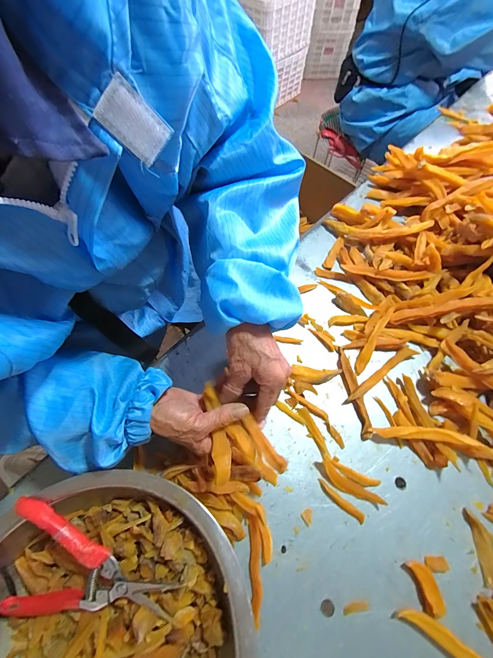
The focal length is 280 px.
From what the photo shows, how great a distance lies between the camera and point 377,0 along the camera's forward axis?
900 mm

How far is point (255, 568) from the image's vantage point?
1.040ft

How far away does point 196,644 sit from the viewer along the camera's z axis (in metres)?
0.271

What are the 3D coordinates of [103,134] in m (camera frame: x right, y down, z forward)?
(-0.083, -0.112, 0.158)

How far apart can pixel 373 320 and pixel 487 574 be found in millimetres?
343

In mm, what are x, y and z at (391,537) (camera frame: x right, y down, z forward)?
(183, 262, 347)

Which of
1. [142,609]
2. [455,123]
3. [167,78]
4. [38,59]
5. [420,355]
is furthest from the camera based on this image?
[455,123]

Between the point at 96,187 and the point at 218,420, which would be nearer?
the point at 96,187

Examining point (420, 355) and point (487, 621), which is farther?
point (420, 355)

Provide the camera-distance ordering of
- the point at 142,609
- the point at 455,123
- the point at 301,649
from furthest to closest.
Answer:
the point at 455,123
the point at 301,649
the point at 142,609

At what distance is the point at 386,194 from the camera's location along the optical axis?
1.938 ft

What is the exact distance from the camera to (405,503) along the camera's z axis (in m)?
0.364

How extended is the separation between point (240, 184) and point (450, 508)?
1.592 feet

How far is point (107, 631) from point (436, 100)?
146.3 cm

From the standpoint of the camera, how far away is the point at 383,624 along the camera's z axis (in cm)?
30.9

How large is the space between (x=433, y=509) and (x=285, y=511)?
196 millimetres

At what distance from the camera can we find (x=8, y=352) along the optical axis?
0.183 meters

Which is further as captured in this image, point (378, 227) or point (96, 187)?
point (378, 227)

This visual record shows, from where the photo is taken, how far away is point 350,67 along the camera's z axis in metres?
0.962

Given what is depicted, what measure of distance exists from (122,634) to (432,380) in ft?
1.569

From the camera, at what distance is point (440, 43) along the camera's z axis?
76.6 cm

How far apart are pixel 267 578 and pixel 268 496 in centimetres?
8.2

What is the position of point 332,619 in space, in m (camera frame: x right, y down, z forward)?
(0.097, 0.328, 0.311)
